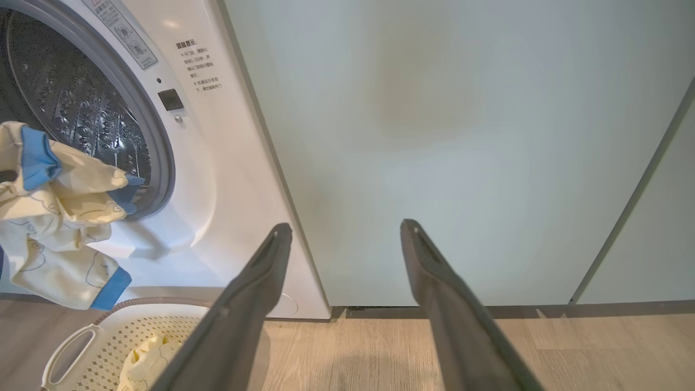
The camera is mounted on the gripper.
Quick one: depth of the pale green cabinet panels at [462, 135]? In inches, please.
10.8 in
which of the spot at pixel [164, 199] and the spot at pixel [638, 164] does the camera see from farther away
The spot at pixel [164, 199]
quick check: the spot at pixel [471, 122] or the spot at pixel [385, 198] closer to cam?
The spot at pixel [471, 122]
